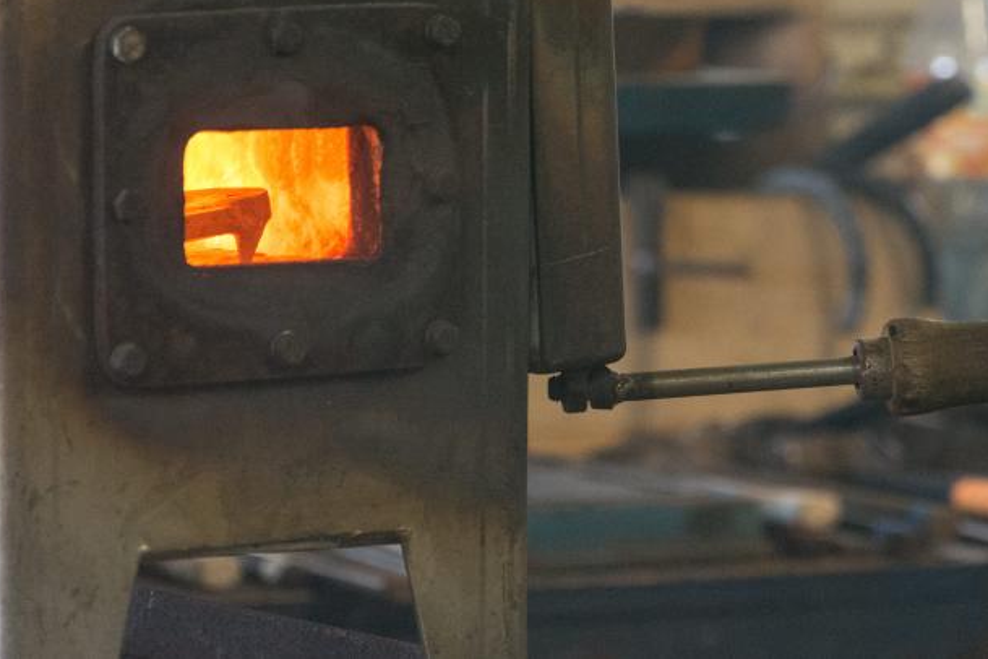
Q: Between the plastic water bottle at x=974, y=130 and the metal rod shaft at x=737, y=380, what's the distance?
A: 4.6 ft
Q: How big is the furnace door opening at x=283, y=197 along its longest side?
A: 0.2 ft
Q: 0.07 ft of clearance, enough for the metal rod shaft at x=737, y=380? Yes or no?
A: yes
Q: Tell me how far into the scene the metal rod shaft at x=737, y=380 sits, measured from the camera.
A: 3.9 ft
